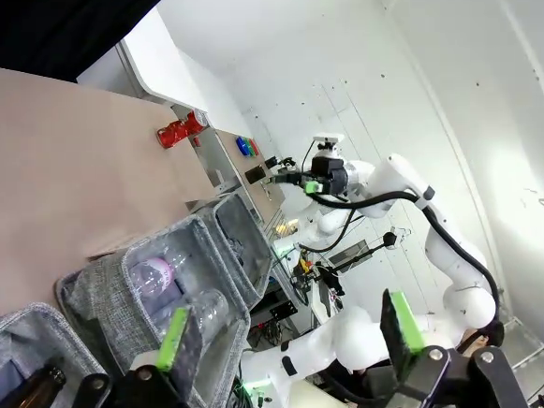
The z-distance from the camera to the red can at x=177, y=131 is 80.1 cm.
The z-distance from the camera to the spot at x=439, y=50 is 251.9 cm.
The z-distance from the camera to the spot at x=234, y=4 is 233.5 cm.
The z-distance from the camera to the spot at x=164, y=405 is 8.8 cm.
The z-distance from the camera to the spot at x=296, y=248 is 199.9 cm.
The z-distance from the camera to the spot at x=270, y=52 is 331.8 cm.
